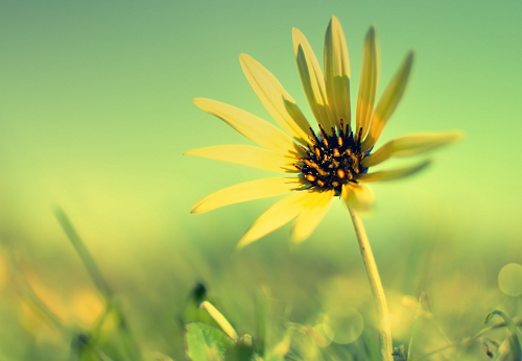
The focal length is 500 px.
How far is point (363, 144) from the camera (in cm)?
9.9
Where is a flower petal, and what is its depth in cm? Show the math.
Location: (366, 85)
Endpoints: (361, 138), (373, 27)
Size in the image = √((373 − 361)² + (138 − 27)²) = 112 px
True size ≈ 2.0 cm
Depth = focal length × true size / size in the image = 500 × 2.0 / 112 = 8.9 cm
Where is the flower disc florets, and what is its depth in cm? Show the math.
Location: (331, 160)
Endpoints: (307, 181), (359, 137)
Size in the image = √((359 − 307)² + (181 − 137)²) = 68 px
True size ≈ 1.4 cm
Depth = focal length × true size / size in the image = 500 × 1.4 / 68 = 10.3 cm
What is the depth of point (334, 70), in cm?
9.6
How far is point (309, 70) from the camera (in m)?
0.098
